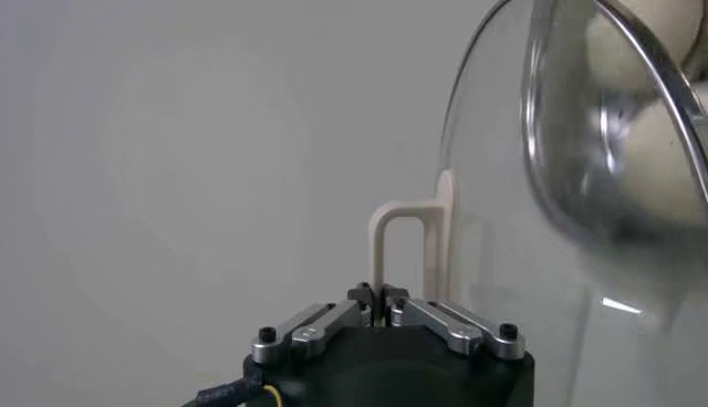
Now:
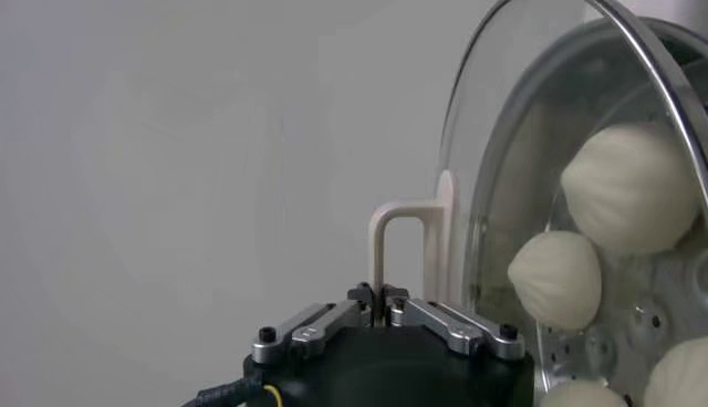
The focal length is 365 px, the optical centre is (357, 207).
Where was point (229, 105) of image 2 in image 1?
out of view
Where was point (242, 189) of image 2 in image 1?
[276, 53]
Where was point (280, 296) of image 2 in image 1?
[313, 166]
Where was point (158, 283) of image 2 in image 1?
[188, 154]
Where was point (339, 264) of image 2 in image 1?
[374, 132]
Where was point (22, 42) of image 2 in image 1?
out of view
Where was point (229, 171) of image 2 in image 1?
[263, 34]
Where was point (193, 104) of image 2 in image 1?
out of view
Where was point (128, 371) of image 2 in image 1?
[157, 246]
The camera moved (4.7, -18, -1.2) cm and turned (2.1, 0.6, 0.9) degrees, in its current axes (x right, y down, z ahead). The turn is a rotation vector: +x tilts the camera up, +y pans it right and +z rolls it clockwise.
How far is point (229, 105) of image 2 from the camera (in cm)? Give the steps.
In image 1: out of view, so can't triangulate
Depth ≈ 54.5 cm
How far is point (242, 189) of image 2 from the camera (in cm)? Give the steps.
In image 1: (276, 53)
Lens distortion: small
Corrected for the turn = (276, 53) rotated by (-2.1, -0.6, -0.9) degrees = (271, 69)
Parallax in y = 69 - 189 = -120 px
Pixels from centre = 69 - 207 = -138 px
Depth = (focal length · move down - pixels from centre · move ahead) / parallax = (365 · (-18) - (-138) · (-1.2)) / (-120) = (-6570 - 165.6) / (-120) = -6735.6 / (-120) = 56.1 cm
